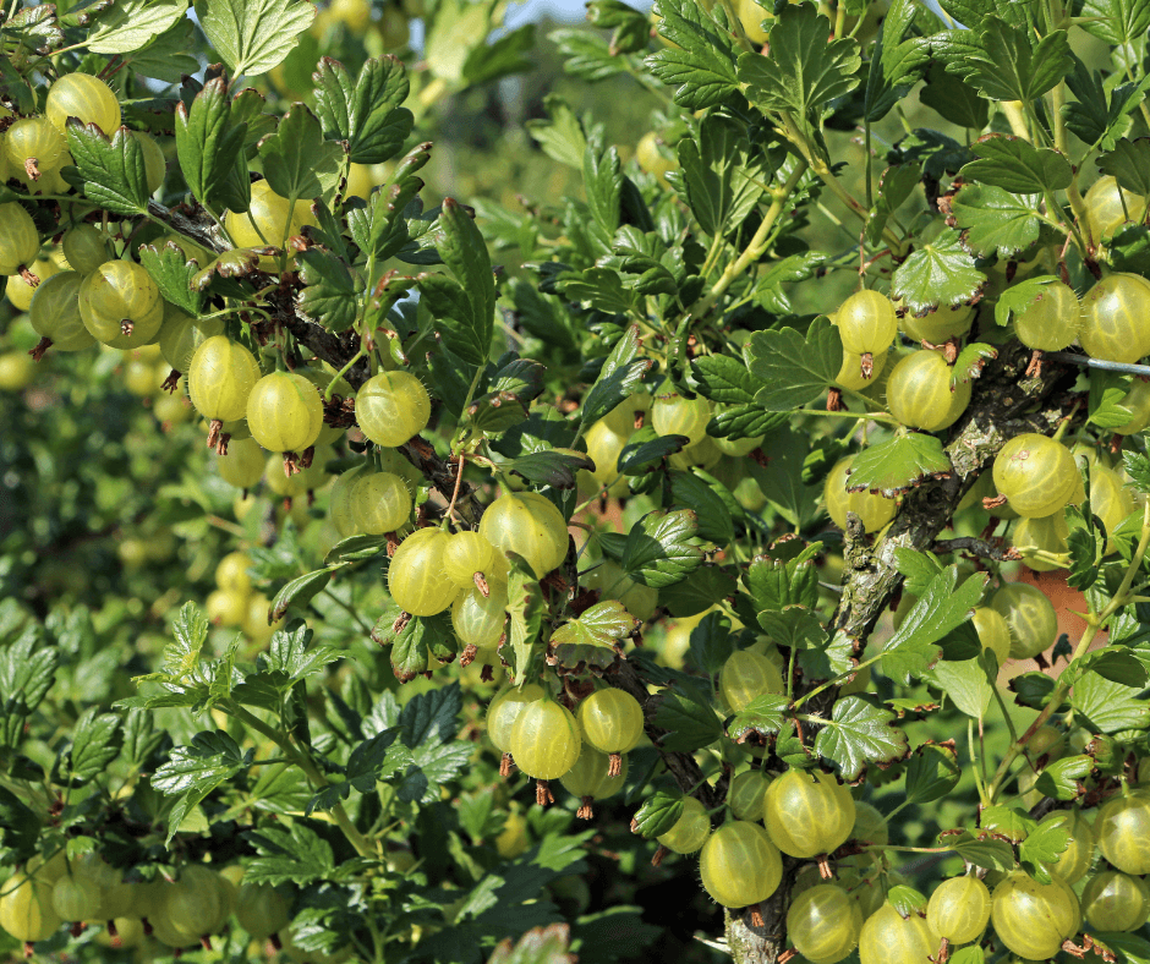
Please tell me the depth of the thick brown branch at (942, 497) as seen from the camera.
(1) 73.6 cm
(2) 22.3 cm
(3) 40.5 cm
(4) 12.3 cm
(3) 40.5 cm
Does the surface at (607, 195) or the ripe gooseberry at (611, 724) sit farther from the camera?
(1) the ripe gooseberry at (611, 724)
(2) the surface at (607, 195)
(2) the surface at (607, 195)
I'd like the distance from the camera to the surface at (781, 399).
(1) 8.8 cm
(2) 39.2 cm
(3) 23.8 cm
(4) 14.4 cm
(2) 39.2 cm
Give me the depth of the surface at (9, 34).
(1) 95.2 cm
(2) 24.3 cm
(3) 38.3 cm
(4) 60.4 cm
(3) 38.3 cm
